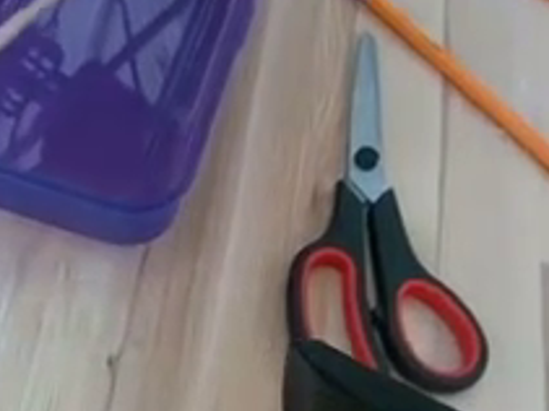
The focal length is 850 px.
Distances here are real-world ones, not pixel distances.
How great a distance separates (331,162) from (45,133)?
0.421ft

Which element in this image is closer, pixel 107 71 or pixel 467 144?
pixel 107 71

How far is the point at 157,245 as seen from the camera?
349mm

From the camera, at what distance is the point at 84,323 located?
0.32m

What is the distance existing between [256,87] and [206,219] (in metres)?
0.08

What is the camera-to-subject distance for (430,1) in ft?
1.53

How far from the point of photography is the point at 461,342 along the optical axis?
355 millimetres

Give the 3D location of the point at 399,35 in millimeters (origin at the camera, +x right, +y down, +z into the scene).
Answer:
(58, -84, 449)

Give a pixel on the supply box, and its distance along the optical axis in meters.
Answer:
(87, 149), 0.364 meters

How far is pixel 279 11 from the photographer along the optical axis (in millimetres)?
439

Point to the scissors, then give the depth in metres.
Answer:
[381,266], 0.362 metres

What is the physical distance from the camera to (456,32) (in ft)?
1.51

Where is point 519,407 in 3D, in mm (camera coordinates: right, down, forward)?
(91, 78, 352)

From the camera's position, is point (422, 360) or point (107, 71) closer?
point (422, 360)

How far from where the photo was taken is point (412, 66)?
1.438 feet

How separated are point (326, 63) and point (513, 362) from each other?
16.1 cm

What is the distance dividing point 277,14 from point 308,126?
0.230 feet

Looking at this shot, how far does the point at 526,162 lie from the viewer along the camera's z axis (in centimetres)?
42.1

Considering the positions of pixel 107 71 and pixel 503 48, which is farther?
pixel 503 48
